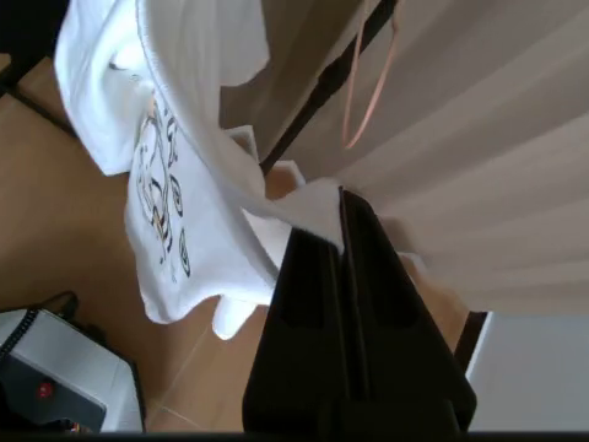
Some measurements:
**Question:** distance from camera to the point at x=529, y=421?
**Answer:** 102.9 cm

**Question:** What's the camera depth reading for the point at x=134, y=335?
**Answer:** 111.5 cm

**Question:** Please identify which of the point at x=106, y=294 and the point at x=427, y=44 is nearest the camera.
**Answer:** The point at x=427, y=44

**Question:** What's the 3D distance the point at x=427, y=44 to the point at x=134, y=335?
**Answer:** 102.5 cm

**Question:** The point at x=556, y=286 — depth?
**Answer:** 107.7 cm

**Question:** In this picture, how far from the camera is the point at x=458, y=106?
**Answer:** 77.3 cm

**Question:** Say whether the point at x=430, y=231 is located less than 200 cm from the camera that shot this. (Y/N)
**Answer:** Y

